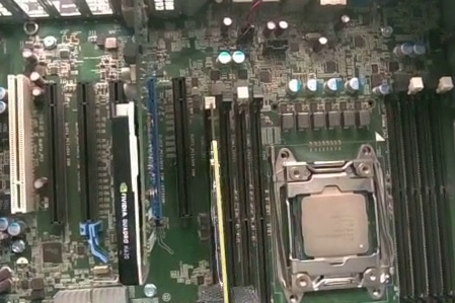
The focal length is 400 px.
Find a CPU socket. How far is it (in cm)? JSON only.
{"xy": [334, 243], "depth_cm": 25.9}
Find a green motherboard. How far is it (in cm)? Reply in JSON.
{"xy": [95, 53], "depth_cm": 26.6}
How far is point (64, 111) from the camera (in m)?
0.262
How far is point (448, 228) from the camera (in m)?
0.268
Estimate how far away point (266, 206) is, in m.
0.265
